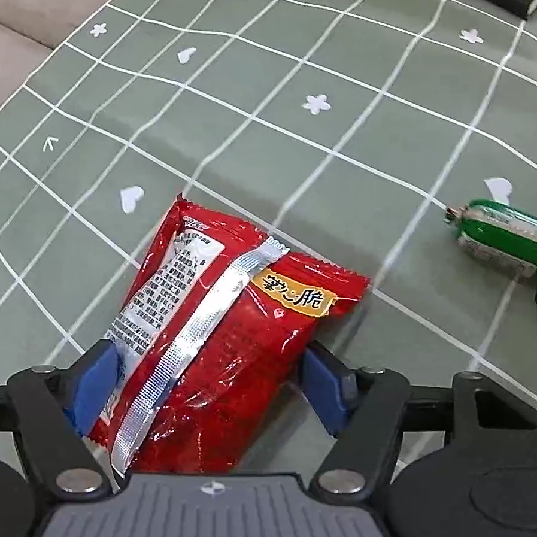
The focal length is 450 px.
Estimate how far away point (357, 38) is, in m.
0.215
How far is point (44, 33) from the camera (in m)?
0.345
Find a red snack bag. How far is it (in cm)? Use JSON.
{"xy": [221, 311], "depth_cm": 13.6}
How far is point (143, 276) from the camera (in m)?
0.163
